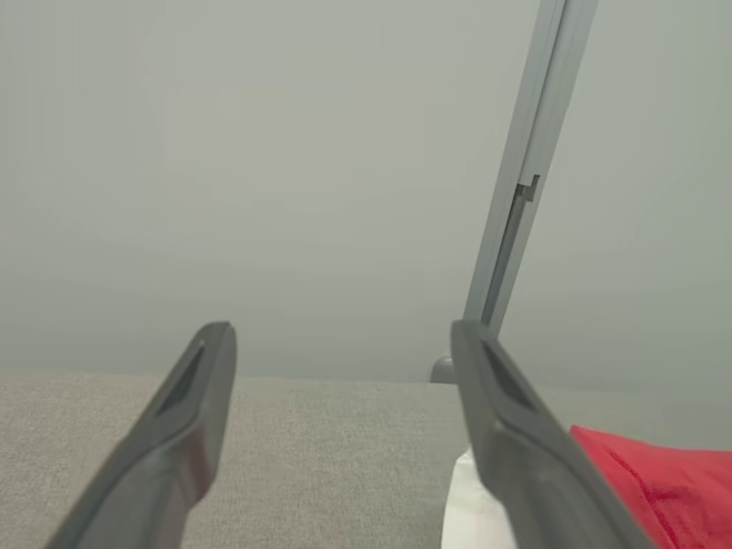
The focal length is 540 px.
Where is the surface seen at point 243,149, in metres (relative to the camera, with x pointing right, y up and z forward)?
(-0.139, 0.142, 0.622)

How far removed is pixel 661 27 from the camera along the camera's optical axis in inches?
25.91

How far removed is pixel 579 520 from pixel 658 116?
2.486ft

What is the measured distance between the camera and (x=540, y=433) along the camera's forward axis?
7.6cm

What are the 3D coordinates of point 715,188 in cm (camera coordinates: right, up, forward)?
(47.7, 11.7, 75.1)

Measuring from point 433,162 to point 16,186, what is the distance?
1.563 feet

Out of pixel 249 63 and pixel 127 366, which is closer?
pixel 249 63

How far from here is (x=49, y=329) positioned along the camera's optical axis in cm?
66.0

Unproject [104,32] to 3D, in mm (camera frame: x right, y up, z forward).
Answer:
(-267, 247, 555)

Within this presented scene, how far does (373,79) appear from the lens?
2.029 feet

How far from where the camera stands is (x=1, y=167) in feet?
1.92

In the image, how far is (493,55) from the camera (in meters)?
0.63

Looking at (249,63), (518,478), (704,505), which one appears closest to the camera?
(518,478)

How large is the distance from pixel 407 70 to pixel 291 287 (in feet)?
0.96

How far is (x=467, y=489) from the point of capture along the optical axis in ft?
0.88

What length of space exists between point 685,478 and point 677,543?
2.7 cm

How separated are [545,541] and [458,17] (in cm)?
63.5

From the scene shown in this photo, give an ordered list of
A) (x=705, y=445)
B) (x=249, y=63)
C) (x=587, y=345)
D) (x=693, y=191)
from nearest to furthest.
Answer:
(x=705, y=445)
(x=249, y=63)
(x=693, y=191)
(x=587, y=345)

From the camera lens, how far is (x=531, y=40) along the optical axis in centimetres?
63.4

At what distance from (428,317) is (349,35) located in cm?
36.6

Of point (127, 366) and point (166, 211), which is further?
point (127, 366)

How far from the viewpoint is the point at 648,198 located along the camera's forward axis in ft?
2.43
